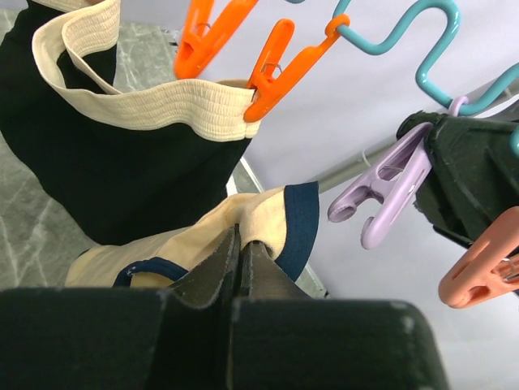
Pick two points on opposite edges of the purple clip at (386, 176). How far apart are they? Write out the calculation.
True span ≈ 2.2 cm
Endpoints: (372, 165), (411, 197)
Span in pixels = √((411 − 372)² + (197 − 165)²) = 50 px
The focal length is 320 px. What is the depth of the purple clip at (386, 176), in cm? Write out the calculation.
Depth = focal length × true span / span in pixels = 320 × 2.2 / 50 = 14.1 cm
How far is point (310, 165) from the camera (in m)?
0.622
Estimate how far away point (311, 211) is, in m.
0.130
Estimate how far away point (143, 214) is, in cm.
24.9
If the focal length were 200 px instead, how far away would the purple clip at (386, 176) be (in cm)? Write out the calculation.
Depth = focal length × true span / span in pixels = 200 × 2.2 / 50 = 8.8 cm
